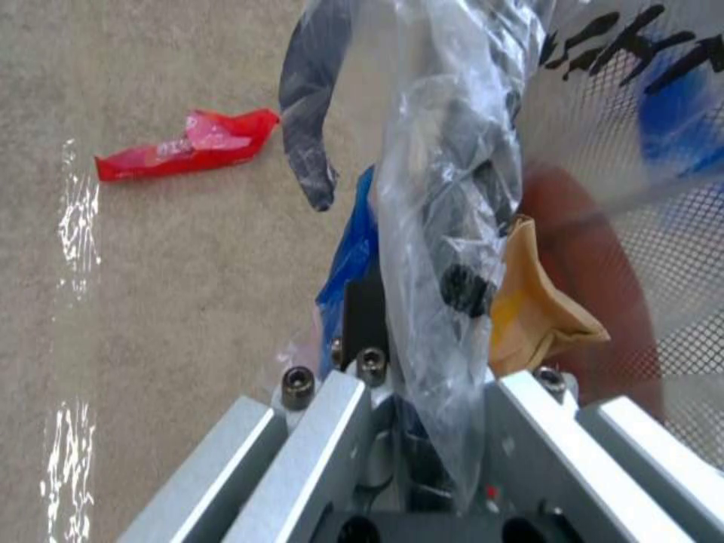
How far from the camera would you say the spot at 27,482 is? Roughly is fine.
350 mm
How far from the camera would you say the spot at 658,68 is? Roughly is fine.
150 mm
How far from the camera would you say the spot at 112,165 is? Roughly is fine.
452 mm
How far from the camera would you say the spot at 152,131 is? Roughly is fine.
512 mm
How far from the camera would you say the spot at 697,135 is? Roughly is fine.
159 mm
